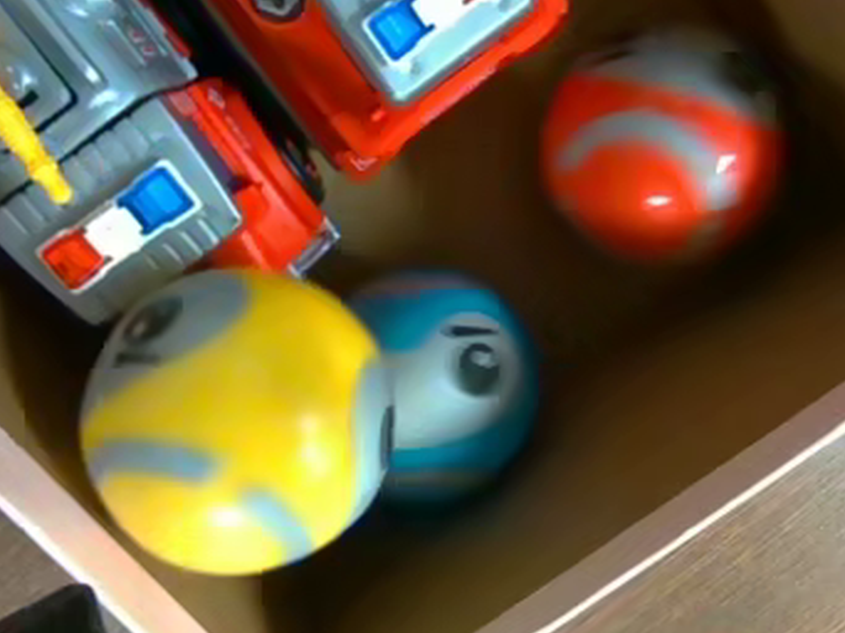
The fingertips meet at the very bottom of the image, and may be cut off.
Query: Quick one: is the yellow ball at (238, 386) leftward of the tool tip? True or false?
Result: True
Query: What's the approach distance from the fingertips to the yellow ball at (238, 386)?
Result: Approximately 2.0 inches.
